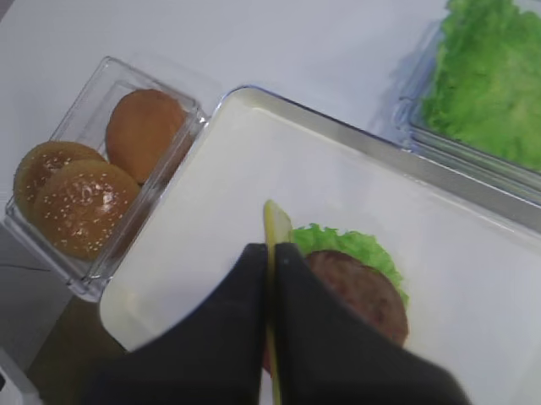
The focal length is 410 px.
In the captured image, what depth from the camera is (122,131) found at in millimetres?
401

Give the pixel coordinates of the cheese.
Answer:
(275, 221)

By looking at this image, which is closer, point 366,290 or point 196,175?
point 366,290

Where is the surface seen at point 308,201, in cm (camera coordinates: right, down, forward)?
(3.0, 1.0, 34.6)

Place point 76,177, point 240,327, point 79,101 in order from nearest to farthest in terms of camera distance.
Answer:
point 240,327 → point 76,177 → point 79,101

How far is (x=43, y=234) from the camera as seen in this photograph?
37.5 cm

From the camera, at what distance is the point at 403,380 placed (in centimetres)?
5.2

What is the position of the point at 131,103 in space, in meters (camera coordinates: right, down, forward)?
(-0.138, -0.084, 0.404)

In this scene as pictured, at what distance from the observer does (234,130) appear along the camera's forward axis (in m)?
0.393

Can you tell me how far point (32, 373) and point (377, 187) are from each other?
1.394 metres

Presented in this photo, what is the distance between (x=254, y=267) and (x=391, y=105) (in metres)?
0.283

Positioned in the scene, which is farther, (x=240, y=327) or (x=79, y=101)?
(x=79, y=101)

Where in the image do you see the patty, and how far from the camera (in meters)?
[358, 291], 0.273 meters

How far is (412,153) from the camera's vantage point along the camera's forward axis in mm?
302

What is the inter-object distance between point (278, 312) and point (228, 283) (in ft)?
0.053

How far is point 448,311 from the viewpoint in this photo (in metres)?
0.287

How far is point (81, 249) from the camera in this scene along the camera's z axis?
1.205 feet

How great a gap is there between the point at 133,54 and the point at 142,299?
27.9 centimetres

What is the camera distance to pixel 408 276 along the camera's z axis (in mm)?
302
